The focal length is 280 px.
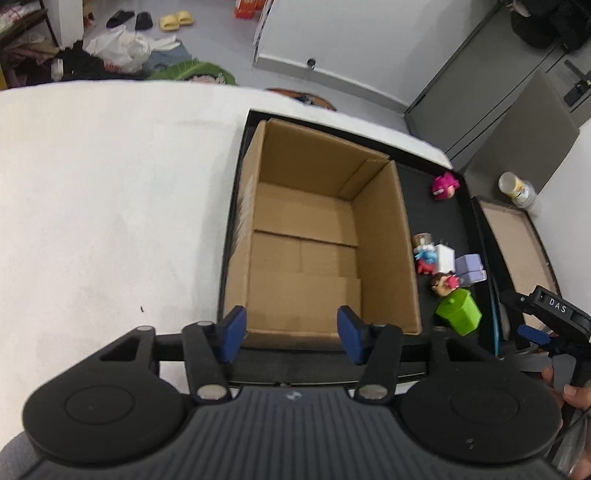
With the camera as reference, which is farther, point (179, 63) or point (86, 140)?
point (179, 63)

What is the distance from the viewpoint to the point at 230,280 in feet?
0.745

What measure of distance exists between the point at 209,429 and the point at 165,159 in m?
0.338

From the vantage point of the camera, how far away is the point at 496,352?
34.1cm

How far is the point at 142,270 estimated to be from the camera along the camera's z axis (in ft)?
0.820

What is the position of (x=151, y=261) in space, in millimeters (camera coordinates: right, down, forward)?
(-147, 17, 257)

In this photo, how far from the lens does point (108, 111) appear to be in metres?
0.310

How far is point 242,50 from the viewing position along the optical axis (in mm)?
1232

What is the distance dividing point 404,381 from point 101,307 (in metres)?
0.350

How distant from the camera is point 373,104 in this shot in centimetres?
139.9

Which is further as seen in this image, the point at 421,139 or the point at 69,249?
the point at 421,139

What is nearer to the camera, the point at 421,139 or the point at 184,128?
the point at 184,128

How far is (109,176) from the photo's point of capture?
276mm

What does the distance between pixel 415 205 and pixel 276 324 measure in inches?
12.17

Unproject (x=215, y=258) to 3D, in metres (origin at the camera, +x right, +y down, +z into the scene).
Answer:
(-0.083, 0.014, 0.283)

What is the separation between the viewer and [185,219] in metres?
0.289

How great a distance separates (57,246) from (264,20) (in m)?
1.438

